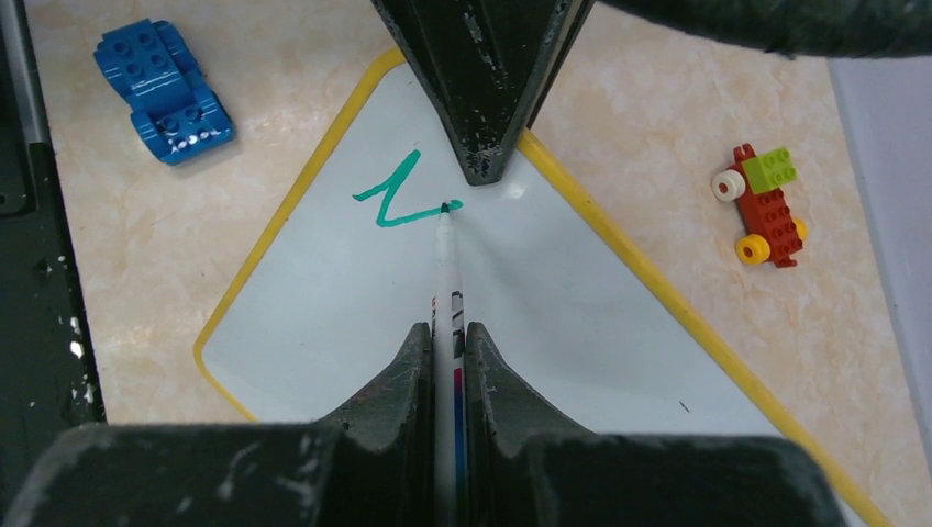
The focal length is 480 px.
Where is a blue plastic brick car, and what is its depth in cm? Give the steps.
Pixel: (146, 63)
Edge pixels: (131, 108), (198, 69)
Span in the image = √((198 − 131)² + (108 − 69)²) = 78 px
True span ≈ 5.3 cm
Depth = focal length × true span ÷ span in the image = 480 × 5.3 ÷ 78 = 32.6 cm
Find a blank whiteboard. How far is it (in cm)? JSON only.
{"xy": [324, 301], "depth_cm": 24.0}
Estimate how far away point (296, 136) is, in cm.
36.8
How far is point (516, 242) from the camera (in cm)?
18.2
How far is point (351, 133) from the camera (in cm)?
18.7
